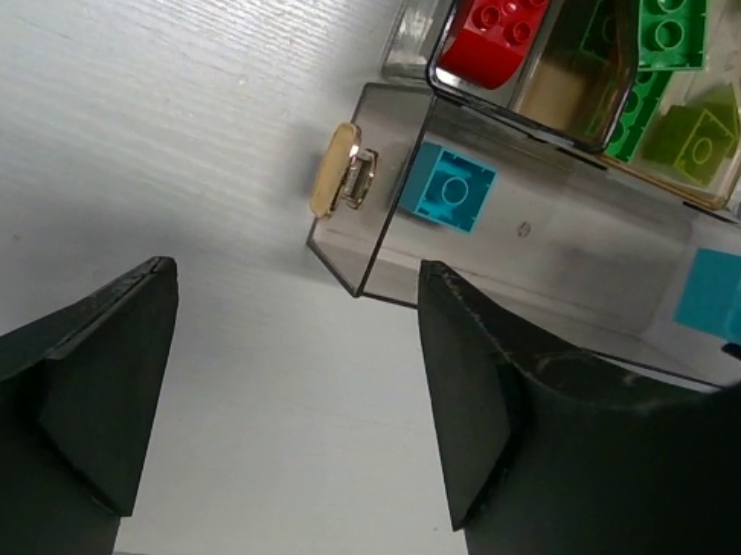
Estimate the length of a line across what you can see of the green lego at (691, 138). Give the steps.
True span ~ 3.1 cm
Edge pixels: (674, 168), (708, 110)
Span in pixels = sqrt((708 - 674)**2 + (168 - 110)**2) = 67 px
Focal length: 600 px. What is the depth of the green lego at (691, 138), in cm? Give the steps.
Distance from the camera = focal length * true span / span in pixels = 600 * 3.1 / 67 = 27.8 cm
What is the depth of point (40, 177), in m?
0.237
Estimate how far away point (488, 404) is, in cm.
8.7
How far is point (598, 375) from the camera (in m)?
0.077
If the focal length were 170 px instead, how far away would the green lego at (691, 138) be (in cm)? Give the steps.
Distance from the camera = focal length * true span / span in pixels = 170 * 3.1 / 67 = 7.9 cm
